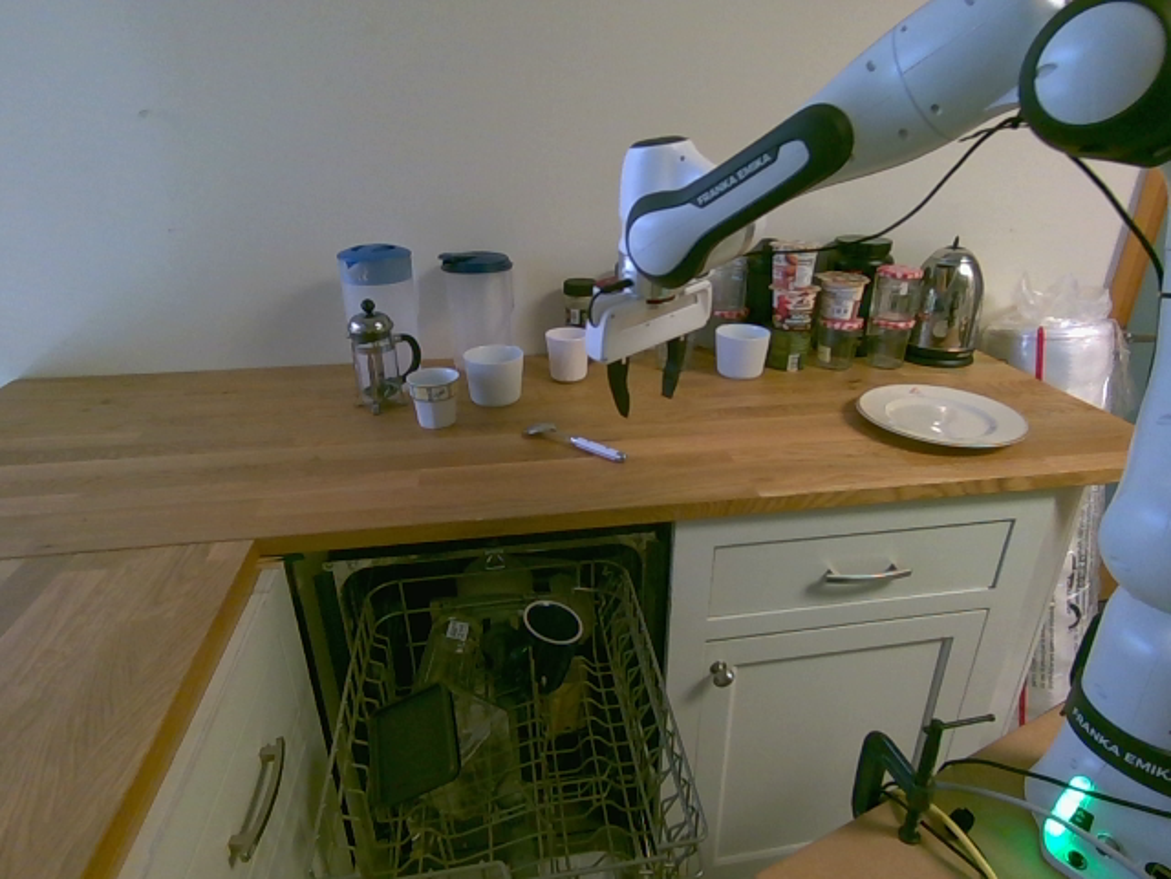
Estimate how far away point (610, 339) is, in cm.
90.4
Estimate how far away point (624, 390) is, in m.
0.972
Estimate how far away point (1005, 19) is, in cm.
53.9
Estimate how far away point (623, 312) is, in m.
0.898
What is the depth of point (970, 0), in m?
0.553
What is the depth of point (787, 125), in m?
0.640
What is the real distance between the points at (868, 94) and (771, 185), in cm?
10.3
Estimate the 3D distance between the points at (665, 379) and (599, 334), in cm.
18.1
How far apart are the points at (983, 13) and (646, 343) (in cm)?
49.7
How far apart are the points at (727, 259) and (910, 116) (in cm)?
23.6
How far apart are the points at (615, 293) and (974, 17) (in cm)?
45.4
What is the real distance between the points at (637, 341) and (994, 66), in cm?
47.8
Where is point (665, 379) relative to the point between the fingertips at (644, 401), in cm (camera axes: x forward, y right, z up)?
1.3, 3.0, 3.2
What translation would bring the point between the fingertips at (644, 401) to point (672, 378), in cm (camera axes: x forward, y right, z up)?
-0.1, 3.8, 3.3
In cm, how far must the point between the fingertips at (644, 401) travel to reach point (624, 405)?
5.3
